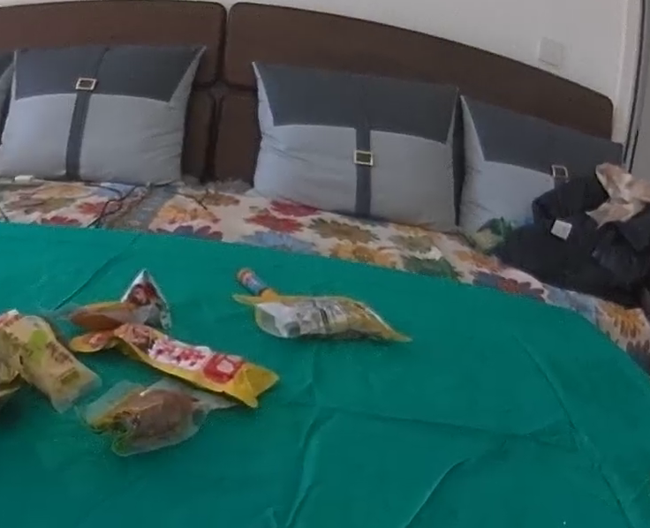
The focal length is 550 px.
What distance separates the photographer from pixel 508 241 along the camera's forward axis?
133.6cm

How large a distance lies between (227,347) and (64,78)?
4.197 feet

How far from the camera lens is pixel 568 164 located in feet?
4.964

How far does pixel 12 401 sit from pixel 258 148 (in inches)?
52.17

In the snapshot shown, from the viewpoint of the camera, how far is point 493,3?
1.616 m

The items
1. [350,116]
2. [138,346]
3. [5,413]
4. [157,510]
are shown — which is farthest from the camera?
[350,116]

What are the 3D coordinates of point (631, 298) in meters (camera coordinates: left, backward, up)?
(-0.790, -1.237, -0.037)

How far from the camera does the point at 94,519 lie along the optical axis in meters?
0.231

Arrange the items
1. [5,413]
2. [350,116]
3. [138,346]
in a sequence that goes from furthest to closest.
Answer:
[350,116] → [138,346] → [5,413]

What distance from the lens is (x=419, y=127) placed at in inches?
58.95

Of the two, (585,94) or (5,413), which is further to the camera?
(585,94)

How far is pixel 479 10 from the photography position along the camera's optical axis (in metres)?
1.618

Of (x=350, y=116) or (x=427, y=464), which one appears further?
(x=350, y=116)

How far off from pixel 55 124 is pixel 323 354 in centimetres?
124.3

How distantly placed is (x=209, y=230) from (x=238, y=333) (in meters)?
0.610

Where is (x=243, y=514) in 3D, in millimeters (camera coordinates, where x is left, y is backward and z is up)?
(40, -261, -130)

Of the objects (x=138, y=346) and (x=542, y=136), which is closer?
(x=138, y=346)

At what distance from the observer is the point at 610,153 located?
157.2 centimetres

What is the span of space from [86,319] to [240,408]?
0.151 meters

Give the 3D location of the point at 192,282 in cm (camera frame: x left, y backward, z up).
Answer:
(14.1, -56.8, -1.9)

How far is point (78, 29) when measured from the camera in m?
1.469

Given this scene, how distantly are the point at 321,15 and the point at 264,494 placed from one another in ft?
5.085

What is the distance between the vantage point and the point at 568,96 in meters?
1.645
